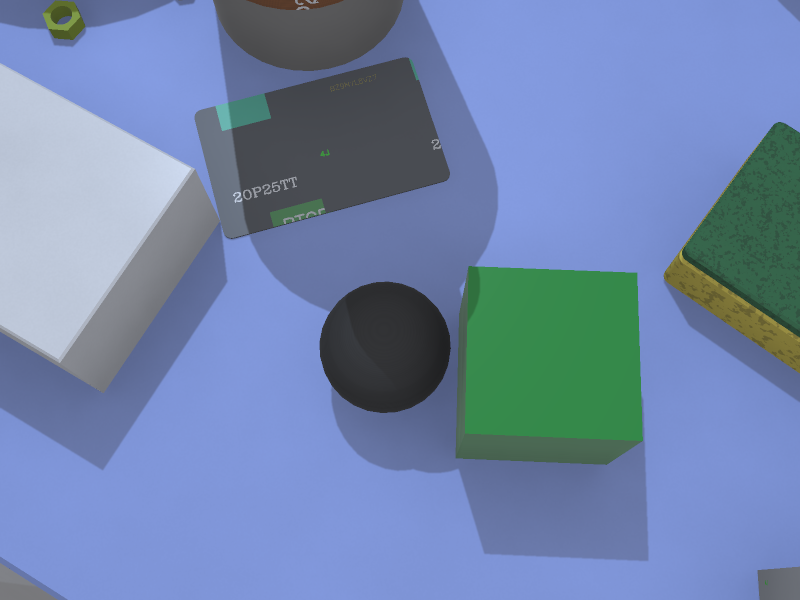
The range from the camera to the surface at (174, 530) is 32 cm.
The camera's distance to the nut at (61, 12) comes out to 37 cm.
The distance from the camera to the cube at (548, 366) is 28 cm.
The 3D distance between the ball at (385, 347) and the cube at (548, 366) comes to 5 cm.
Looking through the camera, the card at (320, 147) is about 36 cm away.
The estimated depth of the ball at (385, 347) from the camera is 29 cm.
